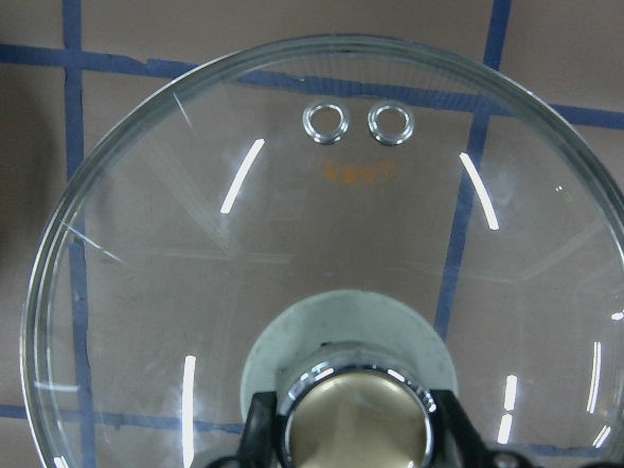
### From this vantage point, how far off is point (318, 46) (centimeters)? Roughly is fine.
About 19 centimeters.

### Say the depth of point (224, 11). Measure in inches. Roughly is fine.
11 inches or so.

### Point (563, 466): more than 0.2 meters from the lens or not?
Yes

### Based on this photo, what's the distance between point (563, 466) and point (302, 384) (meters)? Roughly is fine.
Looks like 0.30 meters.

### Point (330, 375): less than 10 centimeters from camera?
No

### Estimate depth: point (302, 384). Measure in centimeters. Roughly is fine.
13 centimeters.

